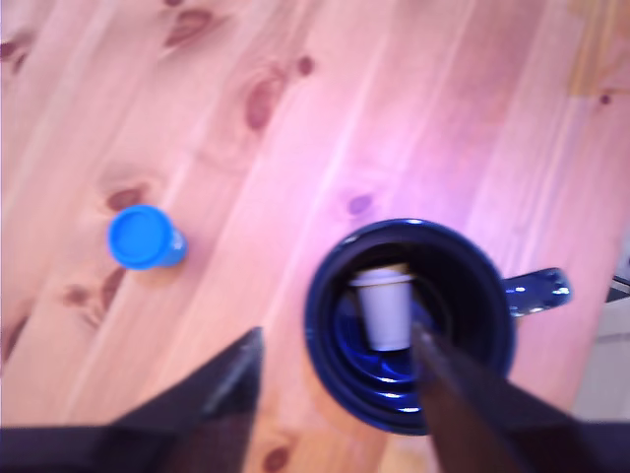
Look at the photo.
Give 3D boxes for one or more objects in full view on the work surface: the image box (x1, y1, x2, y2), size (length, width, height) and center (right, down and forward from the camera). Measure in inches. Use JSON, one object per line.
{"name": "blue bottle", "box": [108, 205, 187, 270], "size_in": [1.4, 1.3, 1.6], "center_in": [-3.7, 0.1, 10.4]}

